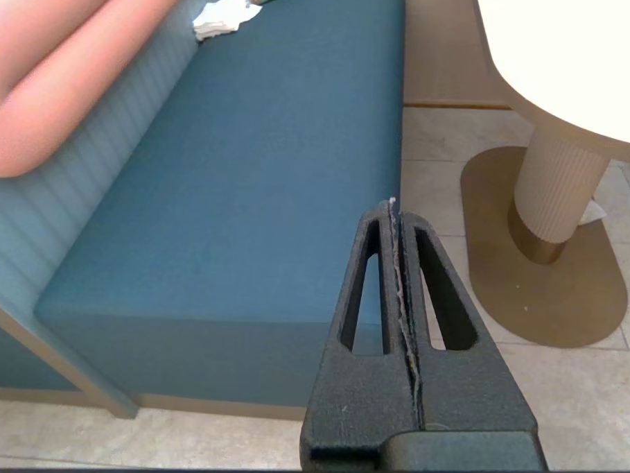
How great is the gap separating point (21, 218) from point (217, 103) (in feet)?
1.50

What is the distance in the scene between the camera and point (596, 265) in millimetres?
1143

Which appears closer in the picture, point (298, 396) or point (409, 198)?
point (298, 396)

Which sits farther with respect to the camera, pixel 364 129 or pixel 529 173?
pixel 529 173

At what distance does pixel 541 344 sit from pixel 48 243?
39.82 inches

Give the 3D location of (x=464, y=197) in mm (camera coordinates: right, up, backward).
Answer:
(458, 120, -1351)

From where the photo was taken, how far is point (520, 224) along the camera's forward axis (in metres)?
1.16

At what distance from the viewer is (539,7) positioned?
0.53m

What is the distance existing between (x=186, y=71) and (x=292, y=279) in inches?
26.65

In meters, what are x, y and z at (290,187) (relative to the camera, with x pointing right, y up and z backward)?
(-0.041, 0.083, -0.770)

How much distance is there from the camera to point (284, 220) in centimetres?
72.0

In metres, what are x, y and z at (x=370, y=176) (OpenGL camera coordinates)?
(0.095, 0.103, -0.769)

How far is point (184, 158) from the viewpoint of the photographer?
85.3cm

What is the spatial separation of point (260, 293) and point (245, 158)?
0.988 feet

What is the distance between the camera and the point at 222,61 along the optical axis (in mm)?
1093

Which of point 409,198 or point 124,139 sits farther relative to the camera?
point 409,198

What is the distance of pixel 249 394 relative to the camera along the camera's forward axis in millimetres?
854

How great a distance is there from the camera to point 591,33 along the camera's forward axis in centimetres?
47.7

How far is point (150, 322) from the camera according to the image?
2.094ft

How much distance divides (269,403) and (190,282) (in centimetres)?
36.1

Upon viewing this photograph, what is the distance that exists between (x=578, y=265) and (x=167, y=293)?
103.6 centimetres

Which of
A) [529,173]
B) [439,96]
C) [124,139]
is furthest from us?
[439,96]

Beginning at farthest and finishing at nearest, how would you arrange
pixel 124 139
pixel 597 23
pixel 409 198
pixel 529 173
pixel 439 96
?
pixel 439 96 > pixel 409 198 > pixel 529 173 > pixel 124 139 > pixel 597 23
